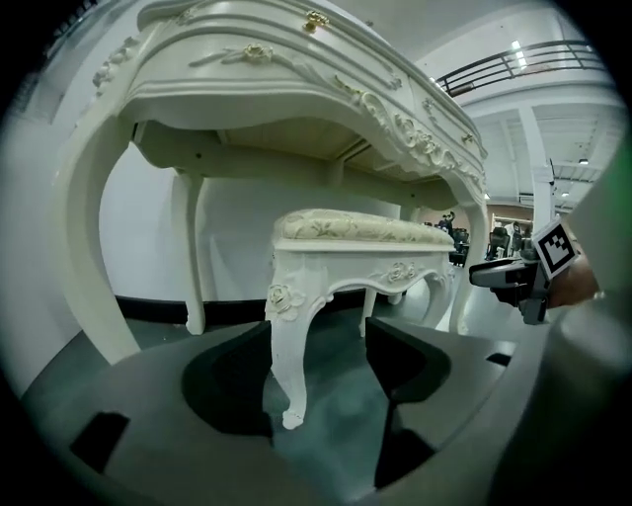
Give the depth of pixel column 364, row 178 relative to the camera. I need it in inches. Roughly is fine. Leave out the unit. 20
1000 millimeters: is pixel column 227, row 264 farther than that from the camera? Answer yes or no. no
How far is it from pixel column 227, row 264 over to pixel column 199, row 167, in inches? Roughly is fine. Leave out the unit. 13
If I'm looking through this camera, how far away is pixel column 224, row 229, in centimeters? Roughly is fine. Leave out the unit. 47
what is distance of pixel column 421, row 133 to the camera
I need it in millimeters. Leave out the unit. 173
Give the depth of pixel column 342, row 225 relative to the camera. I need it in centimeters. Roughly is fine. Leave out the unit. 17
